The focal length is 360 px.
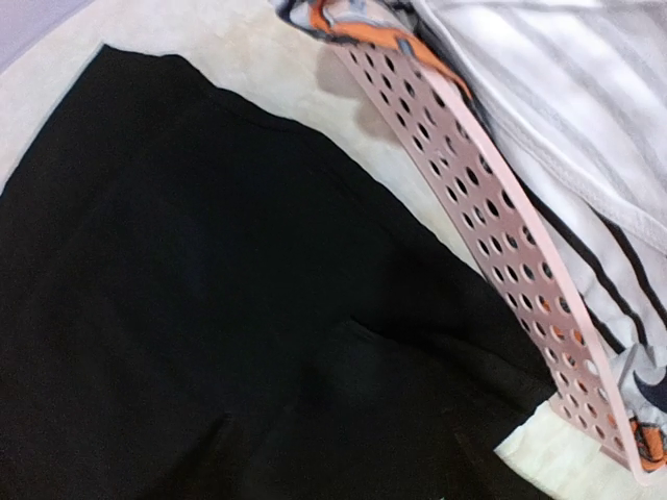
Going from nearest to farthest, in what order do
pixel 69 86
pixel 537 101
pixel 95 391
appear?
pixel 537 101, pixel 95 391, pixel 69 86

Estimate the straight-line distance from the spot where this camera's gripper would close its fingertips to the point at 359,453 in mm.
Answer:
90

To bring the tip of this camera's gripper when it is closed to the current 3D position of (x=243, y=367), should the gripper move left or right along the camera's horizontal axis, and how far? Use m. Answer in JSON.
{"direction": "left", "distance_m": 0.048}

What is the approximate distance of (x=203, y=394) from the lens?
16.8 cm

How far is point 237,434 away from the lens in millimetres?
166

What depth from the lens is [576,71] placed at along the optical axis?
0.283 ft

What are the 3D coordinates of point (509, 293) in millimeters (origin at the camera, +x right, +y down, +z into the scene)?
(84, 21, 157)

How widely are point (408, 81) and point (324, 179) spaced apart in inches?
2.69

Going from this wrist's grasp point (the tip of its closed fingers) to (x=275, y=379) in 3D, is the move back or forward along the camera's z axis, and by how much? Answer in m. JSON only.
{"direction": "forward", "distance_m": 0.076}

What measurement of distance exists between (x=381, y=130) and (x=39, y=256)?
23.3 centimetres

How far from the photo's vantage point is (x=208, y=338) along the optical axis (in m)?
0.17

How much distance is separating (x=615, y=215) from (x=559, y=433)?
147 millimetres

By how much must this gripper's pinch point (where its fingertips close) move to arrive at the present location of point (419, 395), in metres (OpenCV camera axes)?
(0.042, 0.022, 0.075)

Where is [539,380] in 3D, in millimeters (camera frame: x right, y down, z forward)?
(105, 68, 154)

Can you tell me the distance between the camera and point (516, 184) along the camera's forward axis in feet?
0.34

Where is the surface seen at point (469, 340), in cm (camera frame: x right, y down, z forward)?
(6.9, 4.7, 16.9)

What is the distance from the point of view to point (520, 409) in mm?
162

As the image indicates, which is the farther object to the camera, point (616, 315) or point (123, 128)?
point (123, 128)

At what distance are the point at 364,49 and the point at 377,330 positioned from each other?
137mm

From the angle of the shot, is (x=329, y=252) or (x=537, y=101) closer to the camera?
(x=537, y=101)

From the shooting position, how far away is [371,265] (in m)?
0.18

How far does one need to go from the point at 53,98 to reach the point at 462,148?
0.935 ft

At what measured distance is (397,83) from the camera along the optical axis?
0.471 feet

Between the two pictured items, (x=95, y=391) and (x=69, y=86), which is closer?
(x=95, y=391)

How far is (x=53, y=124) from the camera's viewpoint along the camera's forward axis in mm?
192

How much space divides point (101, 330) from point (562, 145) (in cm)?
24.0

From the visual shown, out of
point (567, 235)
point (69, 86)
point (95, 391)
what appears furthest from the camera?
point (69, 86)
